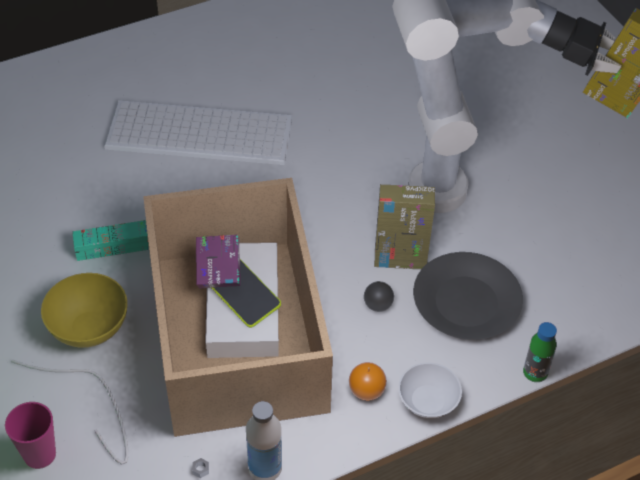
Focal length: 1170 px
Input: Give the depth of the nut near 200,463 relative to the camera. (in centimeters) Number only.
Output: 187
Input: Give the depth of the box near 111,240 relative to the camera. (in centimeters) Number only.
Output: 212
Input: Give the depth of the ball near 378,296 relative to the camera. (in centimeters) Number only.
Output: 204
